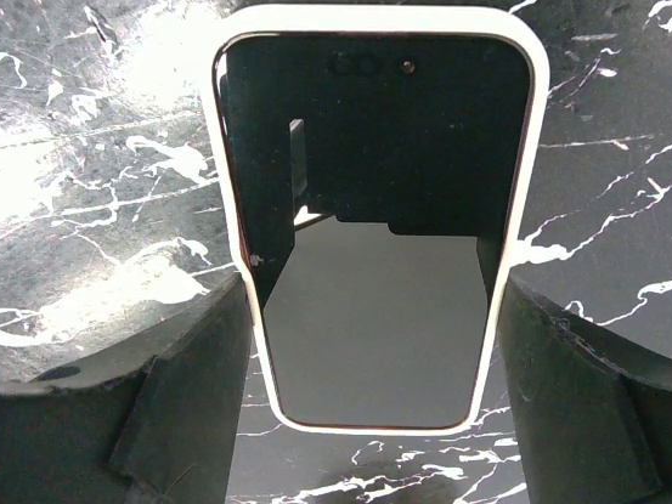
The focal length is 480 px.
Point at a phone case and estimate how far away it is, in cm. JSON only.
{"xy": [354, 18], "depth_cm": 9.7}
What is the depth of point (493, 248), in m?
0.129
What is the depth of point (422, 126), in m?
0.108
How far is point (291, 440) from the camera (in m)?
0.209
